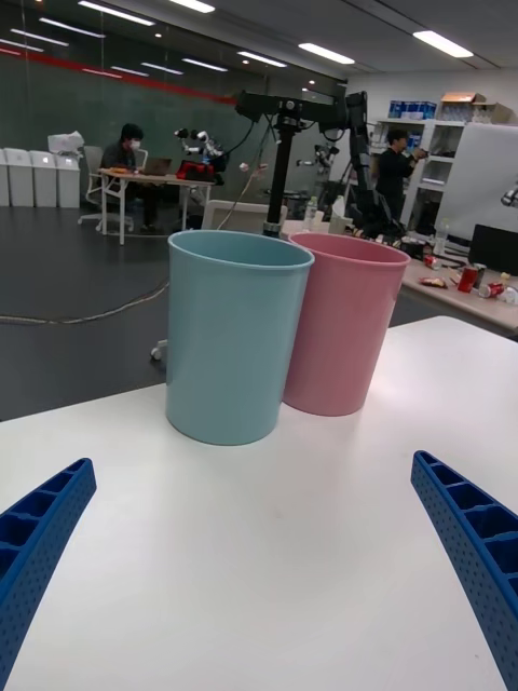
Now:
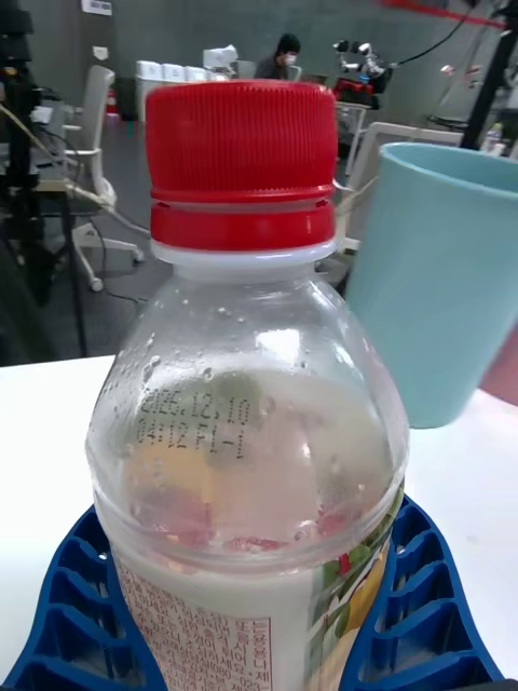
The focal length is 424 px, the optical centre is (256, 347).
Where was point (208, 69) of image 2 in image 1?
[55, 153]
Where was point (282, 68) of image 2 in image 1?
[128, 152]
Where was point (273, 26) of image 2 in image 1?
[116, 115]
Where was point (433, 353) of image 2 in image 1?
[230, 383]
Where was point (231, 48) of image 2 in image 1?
[77, 134]
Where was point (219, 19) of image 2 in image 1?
[61, 109]
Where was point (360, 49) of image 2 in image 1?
[199, 136]
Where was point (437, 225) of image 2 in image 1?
[208, 291]
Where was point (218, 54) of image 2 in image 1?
[64, 139]
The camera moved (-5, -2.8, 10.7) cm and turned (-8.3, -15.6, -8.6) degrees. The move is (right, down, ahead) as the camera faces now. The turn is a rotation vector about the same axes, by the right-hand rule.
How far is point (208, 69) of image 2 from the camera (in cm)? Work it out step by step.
Match in image 1: (55, 153)
Lens distortion: small
Without the rotation = (55, 153) rotated by (8.3, 15.6, 8.6) degrees = (207, 72)
Parallax in y = 72 - 69 = 3 px, too small to triangulate
Depth by eye ≈ 577.5 cm
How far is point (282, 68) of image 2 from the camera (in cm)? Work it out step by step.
Match in image 1: (128, 152)
Lens distortion: small
Without the rotation = (128, 152) rotated by (8.3, 15.6, 8.6) degrees = (278, 71)
Parallax in x = 278 - 282 = -4 px, too small to triangulate
Depth by eye ≈ 456.1 cm
